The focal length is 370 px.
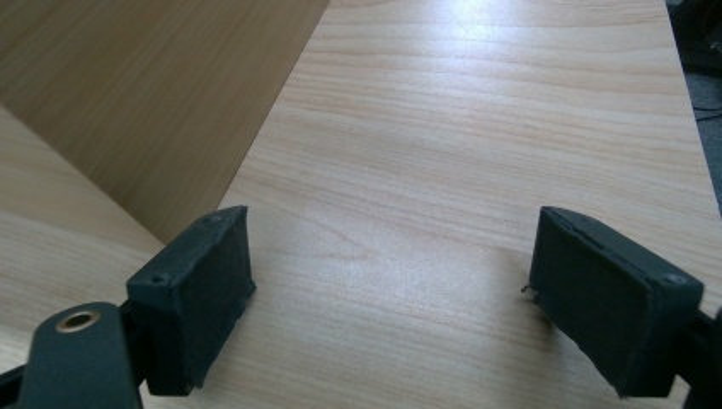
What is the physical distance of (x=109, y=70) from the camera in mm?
67

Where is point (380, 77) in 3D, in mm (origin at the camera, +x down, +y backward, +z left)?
(-48, -141, -8)

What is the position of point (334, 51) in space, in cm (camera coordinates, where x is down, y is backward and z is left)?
(-6.1, -14.8, 1.0)

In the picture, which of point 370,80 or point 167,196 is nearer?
point 167,196

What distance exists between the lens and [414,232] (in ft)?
0.359

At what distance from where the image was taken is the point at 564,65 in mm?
145

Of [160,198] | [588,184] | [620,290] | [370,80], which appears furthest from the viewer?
[370,80]

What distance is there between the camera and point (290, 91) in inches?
5.42

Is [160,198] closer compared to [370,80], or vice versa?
[160,198]

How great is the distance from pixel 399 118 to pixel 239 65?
2.18 inches

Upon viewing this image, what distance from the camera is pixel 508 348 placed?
9.4cm

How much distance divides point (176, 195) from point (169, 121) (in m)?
0.019

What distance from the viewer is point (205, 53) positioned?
92 mm

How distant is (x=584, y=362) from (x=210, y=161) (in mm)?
112

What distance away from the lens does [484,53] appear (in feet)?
0.485

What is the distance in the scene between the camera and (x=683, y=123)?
5.12 inches

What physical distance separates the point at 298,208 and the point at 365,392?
5.4 cm
